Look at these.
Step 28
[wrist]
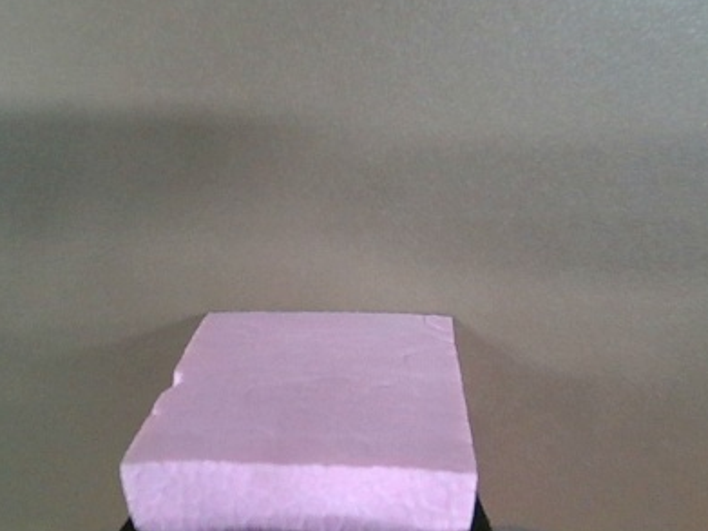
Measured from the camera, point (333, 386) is 13.8 centimetres away.
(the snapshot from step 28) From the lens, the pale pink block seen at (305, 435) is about 12.1 centimetres away.
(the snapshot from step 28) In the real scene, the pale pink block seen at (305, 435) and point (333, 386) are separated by 1.8 centimetres, point to point.
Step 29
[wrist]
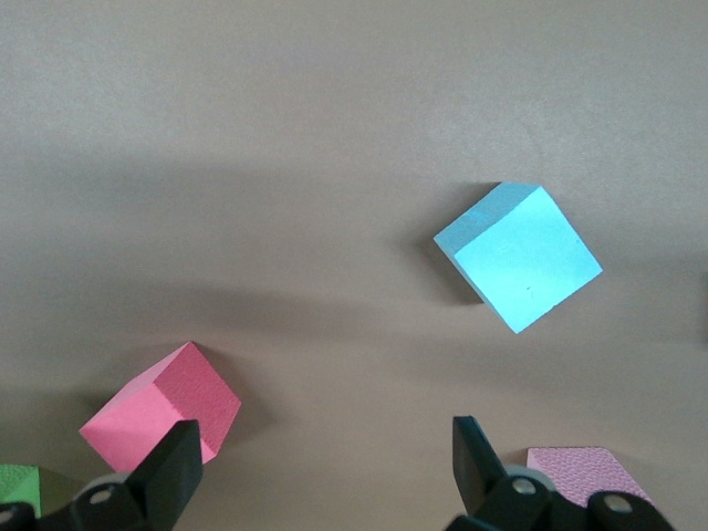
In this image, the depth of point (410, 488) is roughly 33.4 centimetres.
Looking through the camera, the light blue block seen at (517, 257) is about 23.2 centimetres away.
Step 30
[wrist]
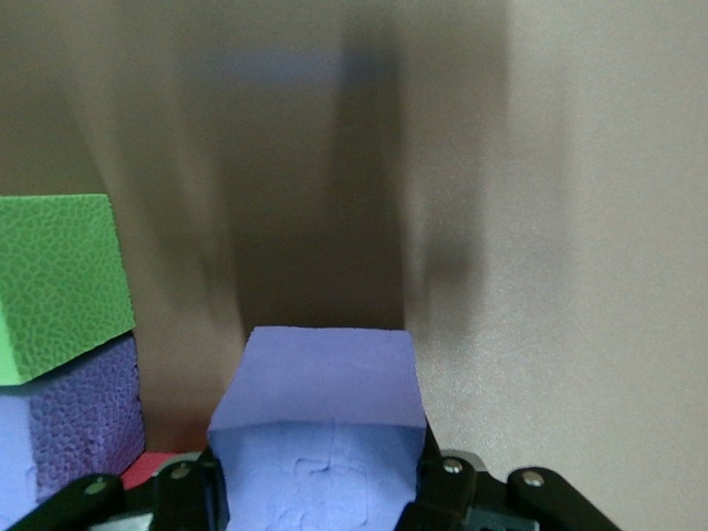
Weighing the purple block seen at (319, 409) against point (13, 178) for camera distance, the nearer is the purple block seen at (319, 409).
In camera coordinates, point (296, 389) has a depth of 12.9 centimetres.
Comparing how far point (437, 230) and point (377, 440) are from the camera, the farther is point (437, 230).
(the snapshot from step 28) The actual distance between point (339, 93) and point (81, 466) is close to 12.2 centimetres.
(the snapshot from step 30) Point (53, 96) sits 18.1 centimetres from the camera.
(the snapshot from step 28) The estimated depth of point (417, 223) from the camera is 16.5 centimetres.
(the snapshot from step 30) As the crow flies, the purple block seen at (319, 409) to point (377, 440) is 1.8 centimetres.
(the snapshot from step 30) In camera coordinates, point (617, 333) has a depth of 17.3 centimetres.
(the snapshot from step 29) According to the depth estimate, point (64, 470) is 32.8 centimetres from the camera.
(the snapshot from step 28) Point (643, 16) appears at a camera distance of 14.7 centimetres.
